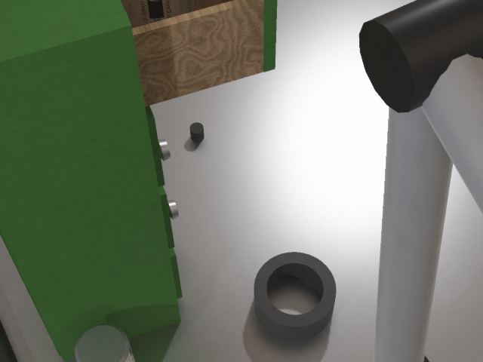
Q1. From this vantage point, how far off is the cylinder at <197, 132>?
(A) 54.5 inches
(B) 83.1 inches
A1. A

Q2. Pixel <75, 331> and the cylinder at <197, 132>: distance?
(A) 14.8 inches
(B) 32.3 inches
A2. A

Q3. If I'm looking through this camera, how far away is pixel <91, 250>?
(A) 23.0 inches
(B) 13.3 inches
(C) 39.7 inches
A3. C

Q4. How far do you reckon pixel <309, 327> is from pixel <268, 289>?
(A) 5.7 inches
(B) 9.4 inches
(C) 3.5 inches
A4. C

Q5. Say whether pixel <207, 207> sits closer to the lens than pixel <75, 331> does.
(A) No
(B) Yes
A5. A

